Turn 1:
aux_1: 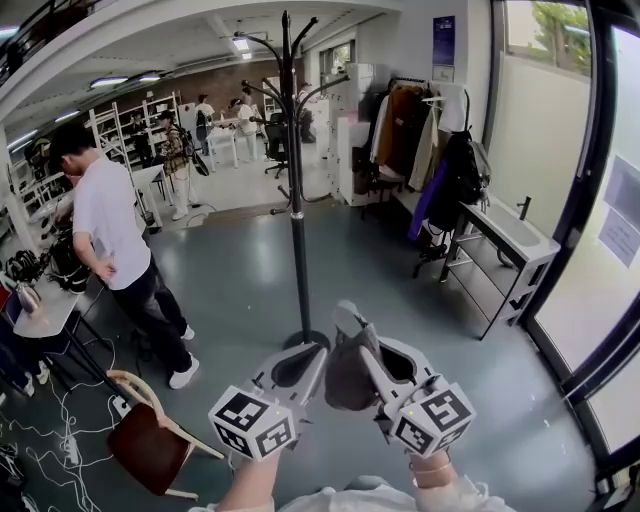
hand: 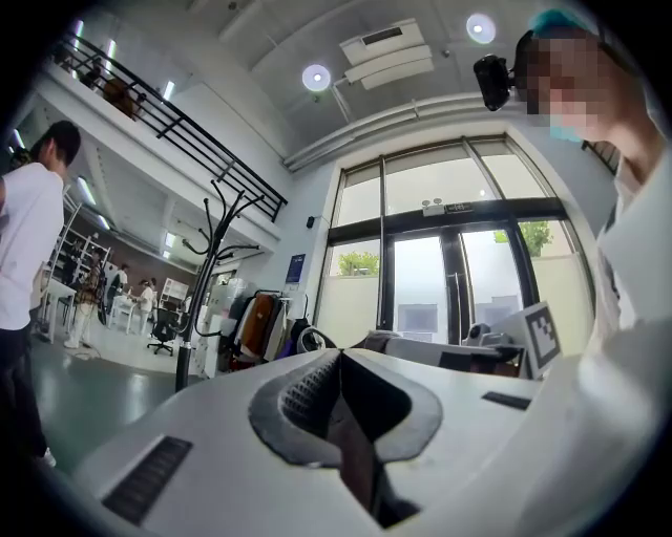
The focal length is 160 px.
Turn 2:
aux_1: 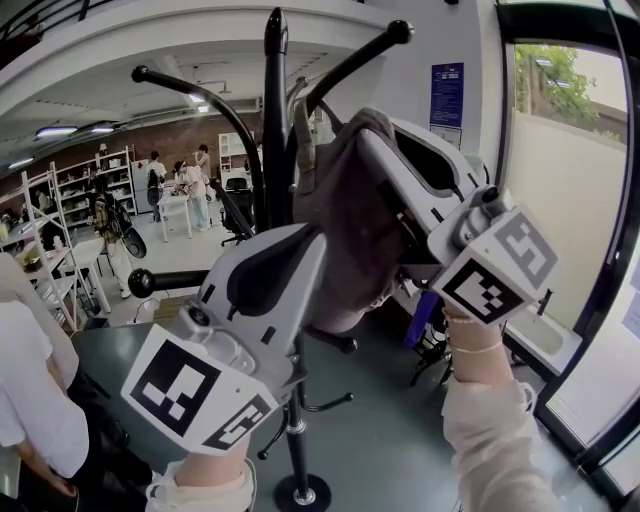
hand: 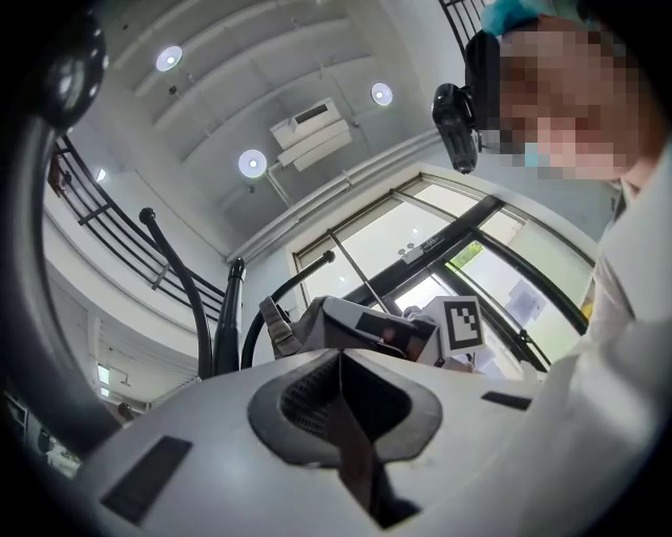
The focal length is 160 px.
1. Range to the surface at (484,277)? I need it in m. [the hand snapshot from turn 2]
Close to 1.44 m.
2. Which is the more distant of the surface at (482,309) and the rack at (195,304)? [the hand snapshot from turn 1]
Looks like the surface at (482,309).
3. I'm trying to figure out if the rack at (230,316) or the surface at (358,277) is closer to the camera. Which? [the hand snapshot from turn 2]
The rack at (230,316) is in front.
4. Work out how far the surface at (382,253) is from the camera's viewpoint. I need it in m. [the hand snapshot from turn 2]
Close to 2.45 m.
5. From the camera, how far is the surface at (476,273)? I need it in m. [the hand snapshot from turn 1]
1.39 m or so.
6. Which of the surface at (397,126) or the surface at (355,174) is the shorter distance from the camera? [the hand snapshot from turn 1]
The surface at (397,126) is closest.
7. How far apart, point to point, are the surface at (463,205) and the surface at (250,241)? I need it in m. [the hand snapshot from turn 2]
My estimate is 4.20 m.
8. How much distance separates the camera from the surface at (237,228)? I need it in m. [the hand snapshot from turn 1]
Maybe 2.24 m.
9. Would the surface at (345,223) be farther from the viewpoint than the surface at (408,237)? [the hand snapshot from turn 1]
Yes
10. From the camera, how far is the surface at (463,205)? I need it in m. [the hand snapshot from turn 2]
2.34 m, roughly.
